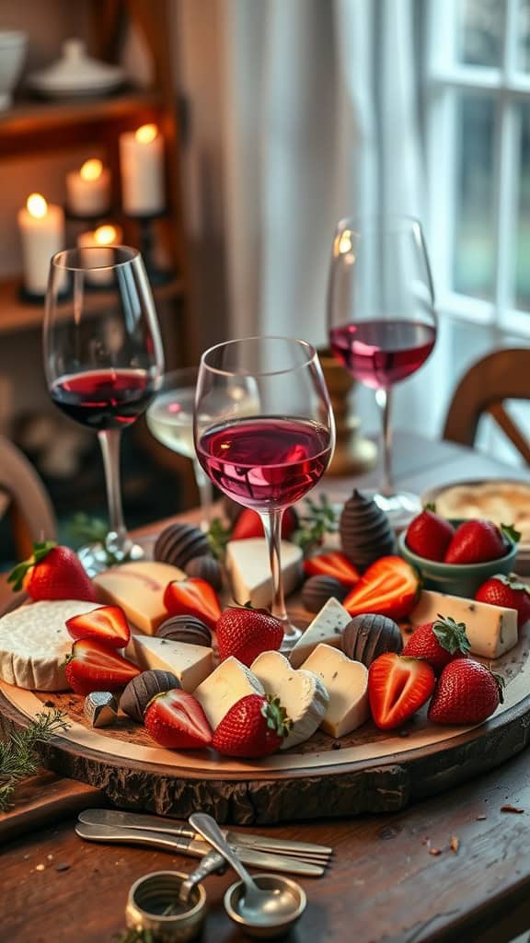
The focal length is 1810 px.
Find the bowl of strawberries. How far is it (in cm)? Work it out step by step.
Pixel: (457, 551)
Endpoints: (398, 544), (515, 556)
Size in the image = √((515 - 398)² + (556 - 544)²) = 118 px
True size ≈ 8.1 cm
Distance from the camera = focal length · true size / size in the image = 1810 · 8.1 / 118 = 124.2 cm
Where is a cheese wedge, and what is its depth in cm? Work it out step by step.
Pixel: (476, 621)
Endpoints: (418, 600), (516, 638)
Size in the image = √((516 - 418)² + (638 - 600)²) = 105 px
True size ≈ 6.9 cm
Distance from the camera = focal length · true size / size in the image = 1810 · 6.9 / 105 = 118.9 cm
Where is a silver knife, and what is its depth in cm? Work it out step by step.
Pixel: (191, 833)
Endpoints: (80, 813), (331, 853)
Size in the image = √((331 - 80)² + (853 - 813)²) = 254 px
True size ≈ 15.0 cm
Distance from the camera = focal length · true size / size in the image = 1810 · 15.0 / 254 = 106.9 cm
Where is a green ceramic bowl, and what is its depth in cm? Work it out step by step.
Pixel: (456, 571)
Endpoints: (403, 557), (510, 572)
Size in the image = √((510 - 403)² + (572 - 557)²) = 108 px
True size ≈ 7.4 cm
Distance from the camera = focal length · true size / size in the image = 1810 · 7.4 / 108 = 124.0 cm
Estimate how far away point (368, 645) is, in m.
1.16
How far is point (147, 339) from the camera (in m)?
1.33
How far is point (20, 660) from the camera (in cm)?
117.8
